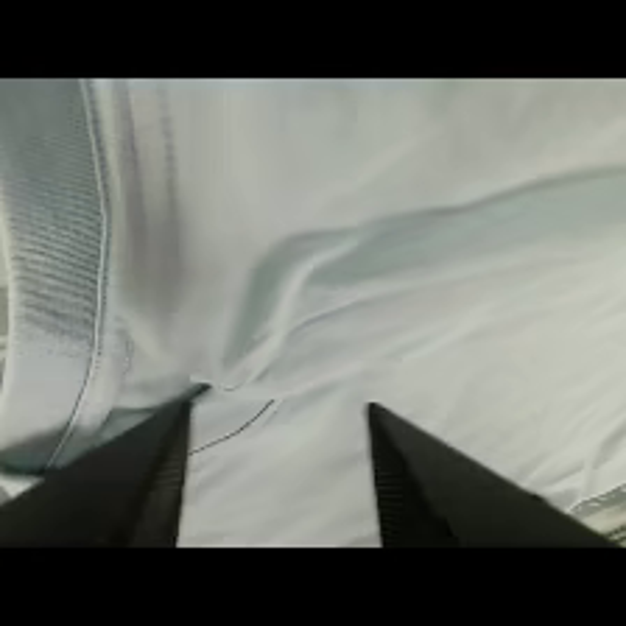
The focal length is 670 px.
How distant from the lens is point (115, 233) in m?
0.174

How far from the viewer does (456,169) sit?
0.216 meters

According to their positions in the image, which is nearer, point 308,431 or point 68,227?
point 68,227

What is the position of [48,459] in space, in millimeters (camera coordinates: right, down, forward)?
(-75, 42, 208)

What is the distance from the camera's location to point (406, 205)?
8.48 inches

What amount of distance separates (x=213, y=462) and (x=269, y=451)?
2.3 centimetres

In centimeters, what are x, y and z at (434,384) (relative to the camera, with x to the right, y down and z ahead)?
(6.0, 2.5, 28.3)

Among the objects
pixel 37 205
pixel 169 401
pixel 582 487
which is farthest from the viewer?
pixel 582 487

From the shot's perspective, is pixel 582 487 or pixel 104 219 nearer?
pixel 104 219

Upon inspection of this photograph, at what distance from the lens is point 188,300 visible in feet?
0.646

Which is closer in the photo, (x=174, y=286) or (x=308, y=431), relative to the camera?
(x=174, y=286)

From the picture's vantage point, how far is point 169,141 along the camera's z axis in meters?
0.166

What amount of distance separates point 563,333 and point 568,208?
0.246 ft

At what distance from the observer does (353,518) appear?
0.318m

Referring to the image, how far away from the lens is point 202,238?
187 mm

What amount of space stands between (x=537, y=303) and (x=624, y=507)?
0.300 meters

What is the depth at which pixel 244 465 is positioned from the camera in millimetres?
255

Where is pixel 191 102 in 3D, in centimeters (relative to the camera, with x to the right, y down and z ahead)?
(-2.4, -5.4, 16.3)

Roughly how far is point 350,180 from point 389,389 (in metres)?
0.102

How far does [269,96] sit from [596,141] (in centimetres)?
13.4

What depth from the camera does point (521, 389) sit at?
0.321 metres

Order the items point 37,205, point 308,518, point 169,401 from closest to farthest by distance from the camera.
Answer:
1. point 37,205
2. point 169,401
3. point 308,518

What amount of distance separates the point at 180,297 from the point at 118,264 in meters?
0.022
